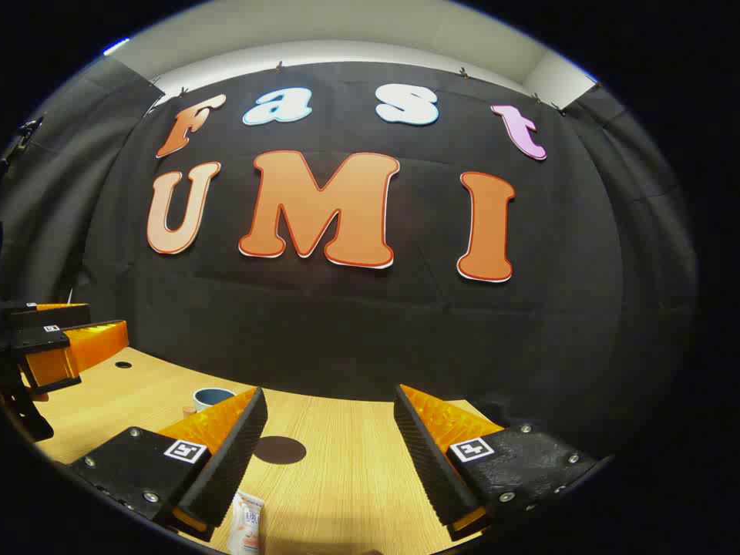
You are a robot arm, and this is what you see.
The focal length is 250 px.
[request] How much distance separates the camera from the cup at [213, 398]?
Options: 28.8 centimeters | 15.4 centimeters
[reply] 28.8 centimeters
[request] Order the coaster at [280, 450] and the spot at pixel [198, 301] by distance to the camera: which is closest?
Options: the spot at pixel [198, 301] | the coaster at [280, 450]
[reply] the coaster at [280, 450]
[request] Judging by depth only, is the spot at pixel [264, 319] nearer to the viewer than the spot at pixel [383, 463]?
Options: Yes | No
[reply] No
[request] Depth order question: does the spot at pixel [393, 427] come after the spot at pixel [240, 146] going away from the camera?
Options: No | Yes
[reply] No
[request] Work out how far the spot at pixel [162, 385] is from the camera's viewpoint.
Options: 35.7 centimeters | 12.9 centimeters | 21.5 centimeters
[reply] 35.7 centimeters
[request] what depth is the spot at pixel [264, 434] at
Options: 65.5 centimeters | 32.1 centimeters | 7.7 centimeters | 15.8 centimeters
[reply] 32.1 centimeters
